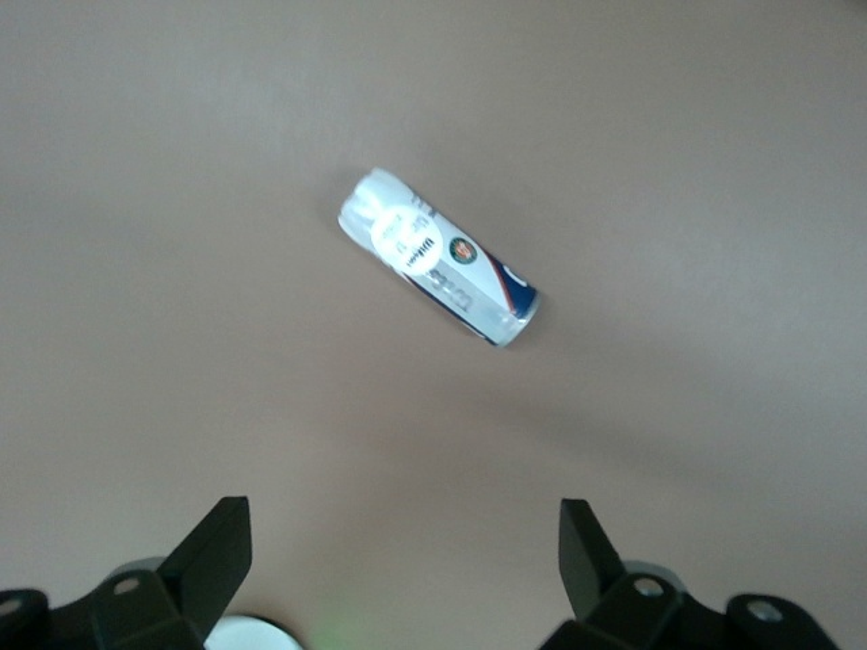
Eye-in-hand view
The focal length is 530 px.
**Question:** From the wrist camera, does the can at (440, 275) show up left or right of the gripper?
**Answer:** right

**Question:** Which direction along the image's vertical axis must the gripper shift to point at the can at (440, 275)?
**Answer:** up

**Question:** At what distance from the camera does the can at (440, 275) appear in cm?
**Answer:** 52

